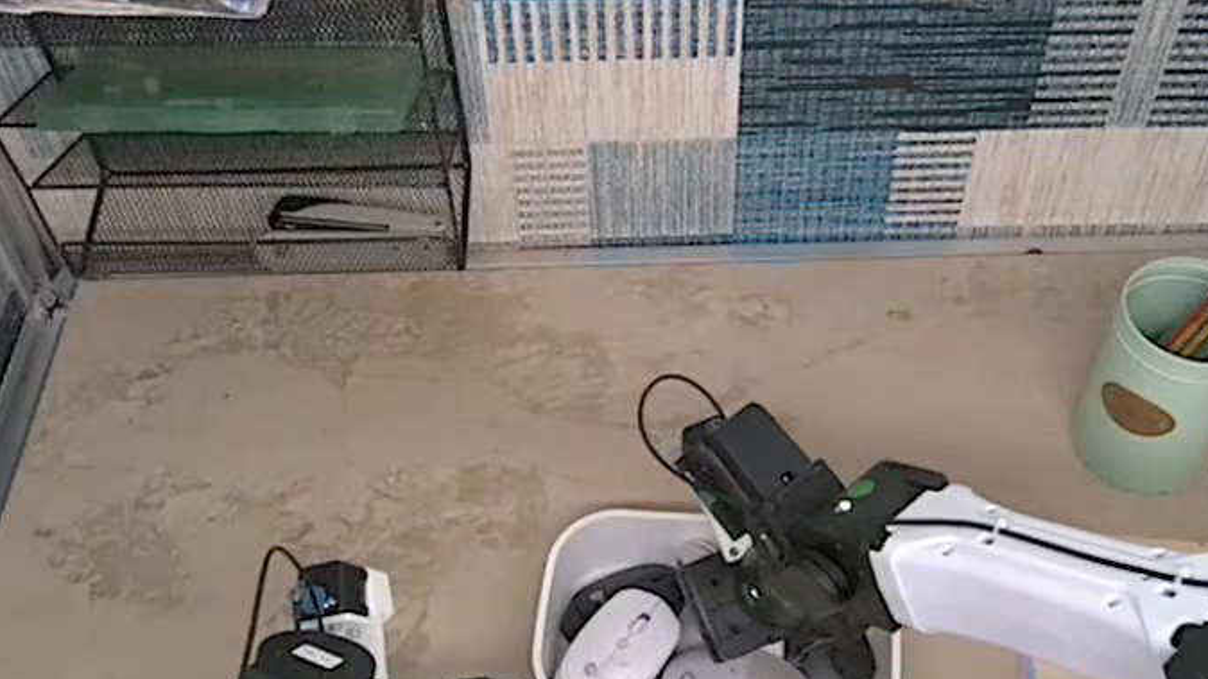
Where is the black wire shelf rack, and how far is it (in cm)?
(146, 162), 117.1 cm
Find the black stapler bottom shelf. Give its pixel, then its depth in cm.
(341, 215), 110.5 cm
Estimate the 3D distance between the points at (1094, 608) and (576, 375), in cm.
63.2
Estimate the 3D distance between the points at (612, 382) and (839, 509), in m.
0.459
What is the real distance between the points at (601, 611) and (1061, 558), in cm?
40.3
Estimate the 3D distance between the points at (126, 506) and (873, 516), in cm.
64.9
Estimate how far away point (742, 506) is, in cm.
76.0
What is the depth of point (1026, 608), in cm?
59.8
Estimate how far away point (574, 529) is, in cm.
97.3
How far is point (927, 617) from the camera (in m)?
0.658
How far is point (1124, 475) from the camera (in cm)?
105.8
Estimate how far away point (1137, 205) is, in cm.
124.6
